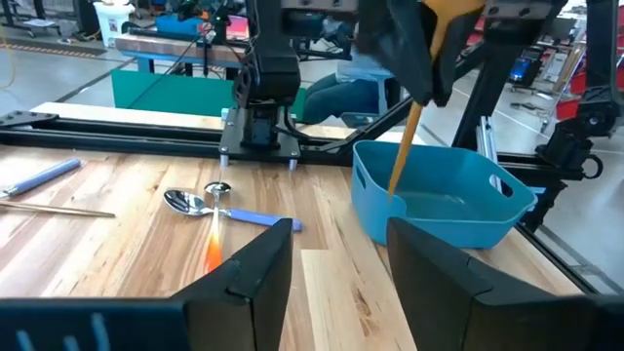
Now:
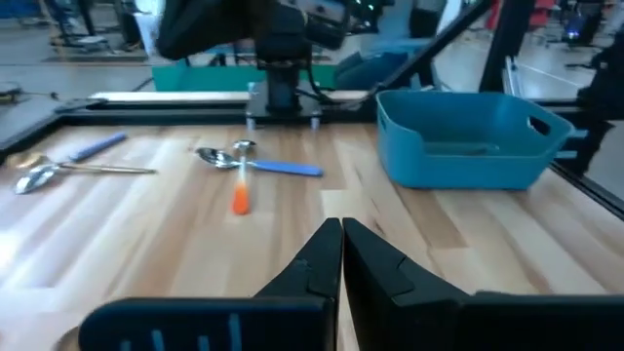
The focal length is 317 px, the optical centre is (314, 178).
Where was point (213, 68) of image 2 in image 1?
[178, 78]
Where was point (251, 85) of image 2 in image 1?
[224, 111]
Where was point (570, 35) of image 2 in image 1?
[515, 77]
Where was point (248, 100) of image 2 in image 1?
[221, 131]
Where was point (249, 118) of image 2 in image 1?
[222, 154]
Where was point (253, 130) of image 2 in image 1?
[225, 167]
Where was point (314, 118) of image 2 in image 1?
[292, 159]
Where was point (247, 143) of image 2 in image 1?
[220, 187]
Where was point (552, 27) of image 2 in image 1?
hidden
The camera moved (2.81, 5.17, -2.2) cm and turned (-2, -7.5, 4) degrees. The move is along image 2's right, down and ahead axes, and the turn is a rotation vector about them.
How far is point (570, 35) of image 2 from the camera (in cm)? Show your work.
In image 1: (515, 77)
Lens distortion: small
Without the rotation = (515, 77) rotated by (2, 7.5, -4) degrees = (573, 37)
Parallax in x = 573 - 570 = 3 px, too small to triangulate
Estimated depth ≈ 492.1 cm
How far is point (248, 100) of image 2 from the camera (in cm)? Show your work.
In image 1: (221, 131)
Lens distortion: small
Without the rotation = (221, 131) rotated by (2, 7.5, -4) degrees = (261, 126)
Parallax in y = 126 - 100 = 26 px
Pixels from centre = 126 - 178 = -52 px
Depth = (focal length * move down - pixels from centre * move ahead) / parallax = (317 * 5.17 - (-52) * (-2.2)) / 26 = (1638.89 - 114.4) / 26 = 1524.49 / 26 = 58.6 cm
